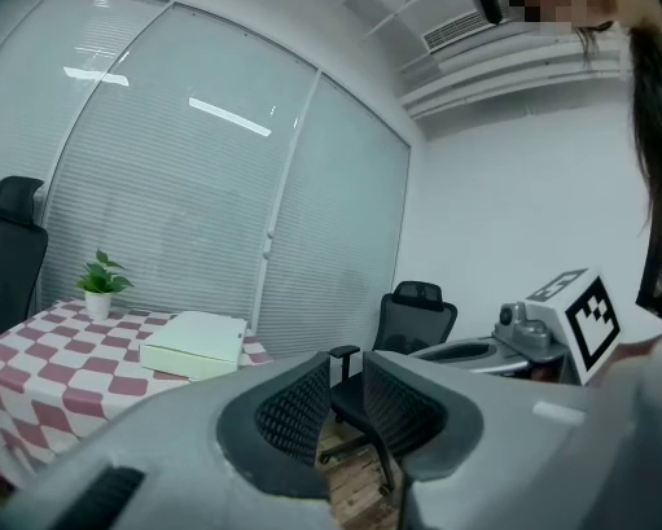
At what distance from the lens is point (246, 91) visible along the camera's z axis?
2.607 feet

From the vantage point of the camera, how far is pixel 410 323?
1.216m

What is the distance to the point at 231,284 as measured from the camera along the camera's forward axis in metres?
0.909

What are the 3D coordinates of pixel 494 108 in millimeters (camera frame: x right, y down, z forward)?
(1606, -1580, 1232)

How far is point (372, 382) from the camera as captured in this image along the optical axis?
9.4 centimetres

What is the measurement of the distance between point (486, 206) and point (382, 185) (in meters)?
0.847

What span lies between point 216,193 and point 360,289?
1.080 m

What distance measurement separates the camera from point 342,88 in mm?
1126

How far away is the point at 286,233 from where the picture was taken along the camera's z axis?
1.046 metres

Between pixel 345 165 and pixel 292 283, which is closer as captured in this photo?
pixel 292 283

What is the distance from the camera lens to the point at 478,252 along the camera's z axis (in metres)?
1.204

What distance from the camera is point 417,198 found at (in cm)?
166.9

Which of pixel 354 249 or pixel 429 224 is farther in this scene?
pixel 429 224

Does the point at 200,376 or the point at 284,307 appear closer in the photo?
the point at 200,376

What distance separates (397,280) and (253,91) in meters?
1.658

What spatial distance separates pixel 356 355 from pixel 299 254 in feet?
3.016

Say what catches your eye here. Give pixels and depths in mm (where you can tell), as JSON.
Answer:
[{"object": "small potted plant", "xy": [101, 281]}, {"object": "folder", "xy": [194, 346], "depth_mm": 427}]

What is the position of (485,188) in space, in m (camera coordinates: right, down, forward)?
(1.238, -0.619, 1.244)
